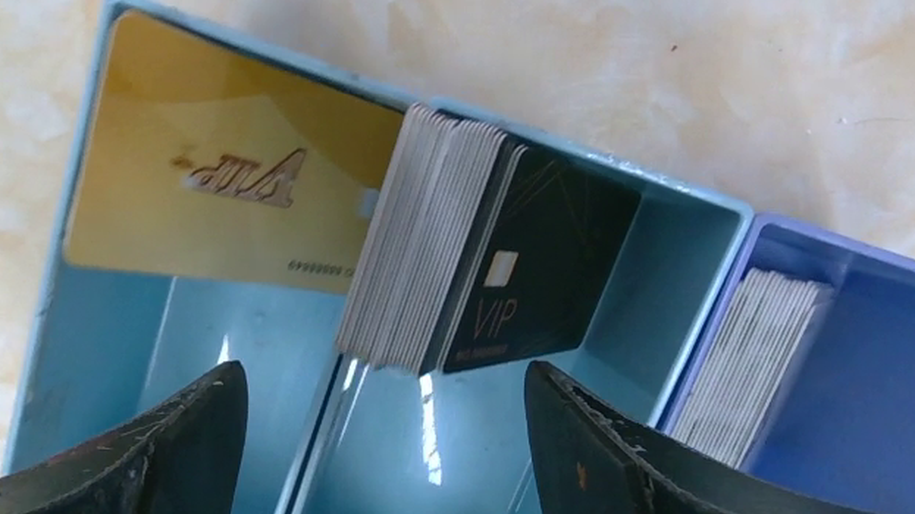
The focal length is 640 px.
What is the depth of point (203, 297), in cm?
22.2
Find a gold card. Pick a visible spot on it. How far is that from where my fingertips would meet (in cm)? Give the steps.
Where the fingertips would meet: pixel (385, 374), depth ≈ 14.9 cm
Gold card: pixel (235, 156), depth ≈ 15.1 cm
Forward = object depth - fingertip depth = 15.1 - 14.9 = 0.2 cm
Right of the fingertips ≈ -3.6 cm
Down from the fingertips ≈ -5.1 cm
Distance = sqrt(forward^2 + right^2 + down^2) = sqrt(0.2^2 + (-3.6)^2 + (-5.1)^2) = 6.2 cm
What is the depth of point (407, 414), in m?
0.226
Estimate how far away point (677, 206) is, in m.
0.166
